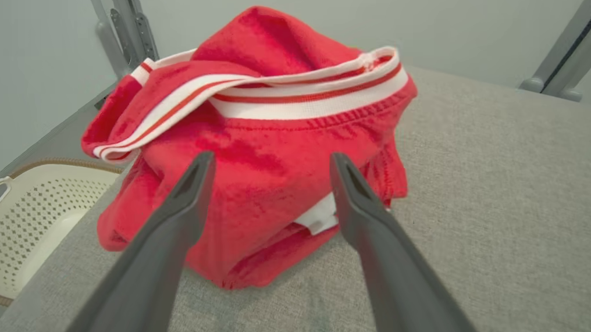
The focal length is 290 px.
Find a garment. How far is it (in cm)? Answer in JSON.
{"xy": [264, 137], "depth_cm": 12.8}
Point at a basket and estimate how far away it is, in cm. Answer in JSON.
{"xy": [20, 229], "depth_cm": 55.3}
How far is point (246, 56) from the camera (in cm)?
15.2
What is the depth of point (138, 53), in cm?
91.1
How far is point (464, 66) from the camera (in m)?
0.601
